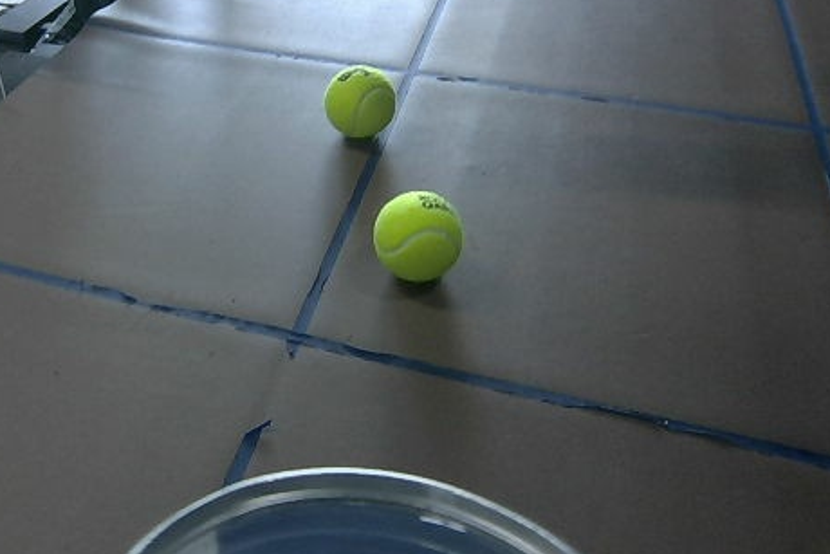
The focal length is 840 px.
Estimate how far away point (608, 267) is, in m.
0.66
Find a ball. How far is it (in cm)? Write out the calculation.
Location: (419, 224)
Endpoints: (417, 192), (417, 282)
Size in the image = 282 - 192 = 90 px
Actual size ≈ 6.8 cm
Distance from the camera = focal length · actual size / size in the image = 840 · 6.8 / 90 = 63.5 cm
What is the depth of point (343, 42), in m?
0.97
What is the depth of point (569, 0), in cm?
104.2
